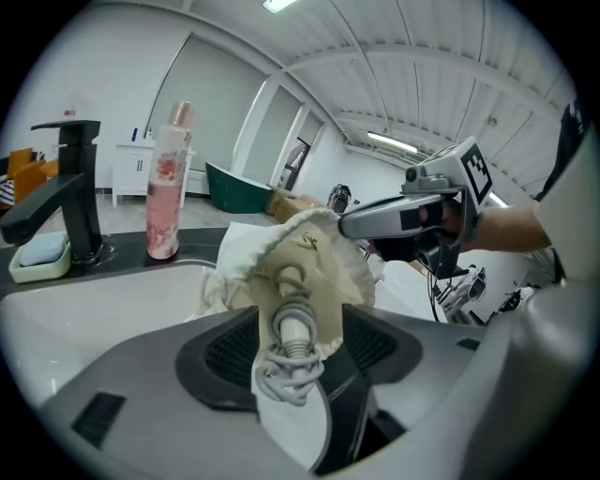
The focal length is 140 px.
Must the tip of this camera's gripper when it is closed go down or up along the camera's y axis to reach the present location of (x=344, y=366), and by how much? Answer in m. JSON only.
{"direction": "down", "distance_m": 0.111}

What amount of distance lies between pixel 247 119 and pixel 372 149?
3.46m

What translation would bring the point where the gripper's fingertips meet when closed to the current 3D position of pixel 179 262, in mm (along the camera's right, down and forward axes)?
(-193, -16, 69)

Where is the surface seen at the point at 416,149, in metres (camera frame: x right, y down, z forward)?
(2.306, -1.771, 2.037)

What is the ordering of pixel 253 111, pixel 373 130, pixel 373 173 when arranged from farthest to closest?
pixel 373 173, pixel 373 130, pixel 253 111

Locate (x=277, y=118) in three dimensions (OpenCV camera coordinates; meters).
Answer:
(-0.436, -2.416, 2.313)

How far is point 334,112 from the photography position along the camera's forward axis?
2.65 metres

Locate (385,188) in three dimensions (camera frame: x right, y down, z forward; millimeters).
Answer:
(2449, -1432, 3552)

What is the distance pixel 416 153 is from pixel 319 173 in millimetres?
2561

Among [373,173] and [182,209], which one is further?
[373,173]

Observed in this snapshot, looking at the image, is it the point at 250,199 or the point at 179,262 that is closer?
the point at 179,262

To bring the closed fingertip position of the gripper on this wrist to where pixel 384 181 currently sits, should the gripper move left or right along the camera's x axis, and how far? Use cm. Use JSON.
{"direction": "right", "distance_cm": 242.6}

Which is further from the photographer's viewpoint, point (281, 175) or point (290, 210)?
point (281, 175)

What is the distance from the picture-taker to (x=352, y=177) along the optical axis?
4.11 m

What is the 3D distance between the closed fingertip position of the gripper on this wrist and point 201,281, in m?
0.17

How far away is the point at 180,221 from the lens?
1379 millimetres

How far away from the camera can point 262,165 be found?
107.40 inches

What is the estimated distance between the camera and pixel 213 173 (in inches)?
66.33

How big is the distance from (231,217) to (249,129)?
1.60 m

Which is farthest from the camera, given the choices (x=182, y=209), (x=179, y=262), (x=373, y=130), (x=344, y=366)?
(x=373, y=130)

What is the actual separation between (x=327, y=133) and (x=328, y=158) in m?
0.73

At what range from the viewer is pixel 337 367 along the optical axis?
0.14m

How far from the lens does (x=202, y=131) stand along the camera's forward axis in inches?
64.98

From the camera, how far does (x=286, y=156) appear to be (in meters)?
2.92

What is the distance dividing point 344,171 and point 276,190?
9.338ft

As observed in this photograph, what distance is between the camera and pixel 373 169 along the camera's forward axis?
12.083 feet

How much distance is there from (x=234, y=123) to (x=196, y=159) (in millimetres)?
911
